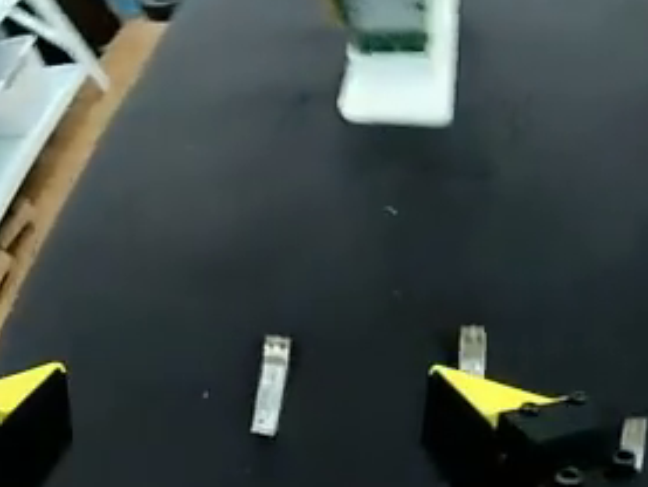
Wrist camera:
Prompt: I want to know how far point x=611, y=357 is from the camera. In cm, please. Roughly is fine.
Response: 23 centimetres

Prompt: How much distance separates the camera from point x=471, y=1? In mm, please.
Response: 384 millimetres

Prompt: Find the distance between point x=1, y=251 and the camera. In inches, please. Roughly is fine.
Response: 53 inches

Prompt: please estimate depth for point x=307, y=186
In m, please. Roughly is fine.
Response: 0.33 metres

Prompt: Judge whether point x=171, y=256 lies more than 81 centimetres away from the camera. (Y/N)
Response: N

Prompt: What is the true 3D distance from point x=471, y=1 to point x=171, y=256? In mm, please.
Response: 330 millimetres

